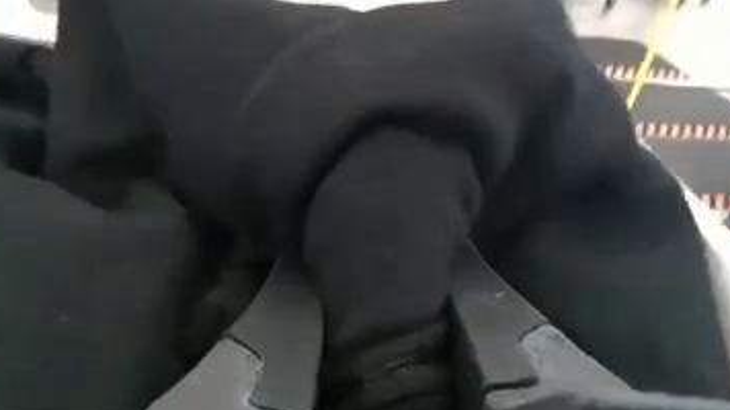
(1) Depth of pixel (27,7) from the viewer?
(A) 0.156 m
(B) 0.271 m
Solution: (B)
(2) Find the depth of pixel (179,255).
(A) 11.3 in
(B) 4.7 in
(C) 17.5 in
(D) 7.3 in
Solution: (B)
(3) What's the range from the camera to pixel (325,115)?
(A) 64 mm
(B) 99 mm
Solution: (B)
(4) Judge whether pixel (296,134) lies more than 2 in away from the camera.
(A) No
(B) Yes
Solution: (B)
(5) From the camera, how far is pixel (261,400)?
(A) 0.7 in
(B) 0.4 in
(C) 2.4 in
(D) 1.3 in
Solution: (C)
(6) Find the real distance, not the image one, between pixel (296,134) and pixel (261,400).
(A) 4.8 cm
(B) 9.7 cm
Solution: (A)
